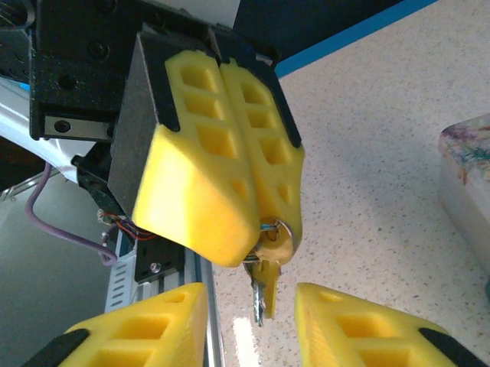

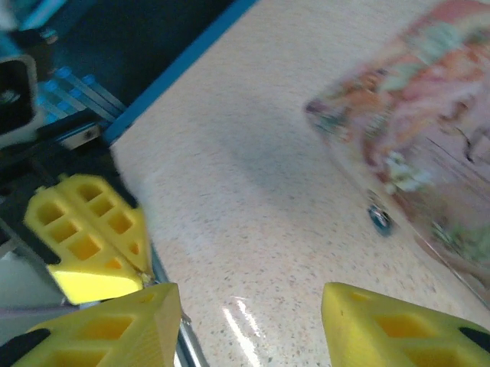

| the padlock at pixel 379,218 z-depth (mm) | 255 |
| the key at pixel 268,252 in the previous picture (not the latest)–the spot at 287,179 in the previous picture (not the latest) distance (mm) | 23 |
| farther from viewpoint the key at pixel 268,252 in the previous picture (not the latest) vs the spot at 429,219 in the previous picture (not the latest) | spot at 429,219 in the previous picture (not the latest) |
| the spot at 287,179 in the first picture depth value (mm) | 91 |
